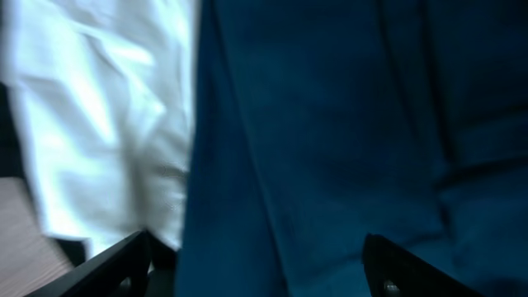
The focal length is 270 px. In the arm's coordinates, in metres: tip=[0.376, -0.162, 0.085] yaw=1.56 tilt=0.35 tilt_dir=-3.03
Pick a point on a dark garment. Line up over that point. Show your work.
Dark garment: pixel (361, 124)
Where the gripper would land: (267, 194)
Offset right in the image: about 0.057 m
Offset up in the image: about 0.044 m
Image right, in the arm's axes = (cos(yaw), sin(yaw)) = (cos(1.56), sin(1.56)) = (0.011, 1.000)
Image up, in the arm's axes = (-sin(yaw), cos(yaw)) = (-1.000, 0.011)
Move = offset right * image right + offset up * image up = 0.057 * (0.011, 1.000) + 0.044 * (-1.000, 0.011) = (-0.043, 0.057) m
Target = tip + move = (0.376, -0.162) + (-0.043, 0.057) = (0.333, -0.105) m
Distance to move = sqrt((-0.043)^2 + 0.057^2) = 0.071 m
Lined up already (within 0.02 m)? 0.071 >= 0.02, so no
